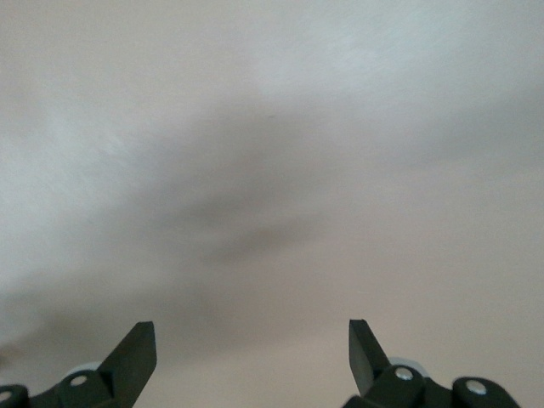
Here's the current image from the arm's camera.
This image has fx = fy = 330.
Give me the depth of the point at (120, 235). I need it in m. 0.379
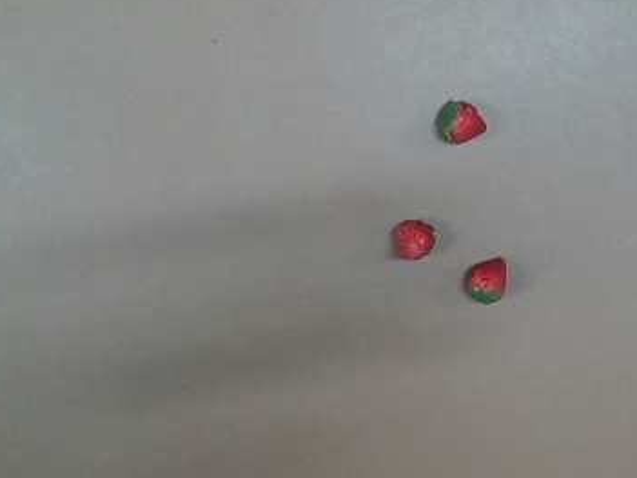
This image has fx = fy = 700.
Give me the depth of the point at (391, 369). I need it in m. 0.594
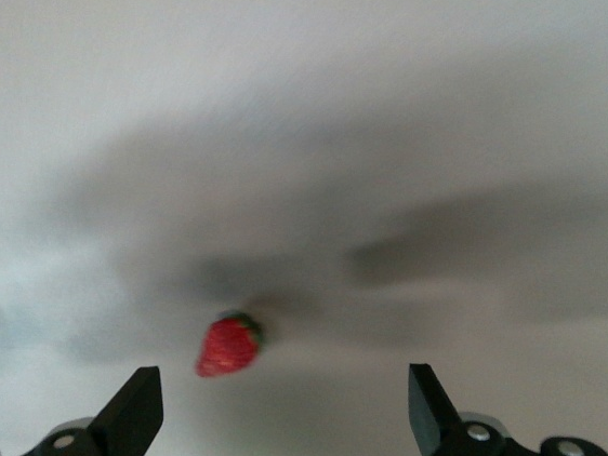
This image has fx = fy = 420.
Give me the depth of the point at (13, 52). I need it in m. 0.228
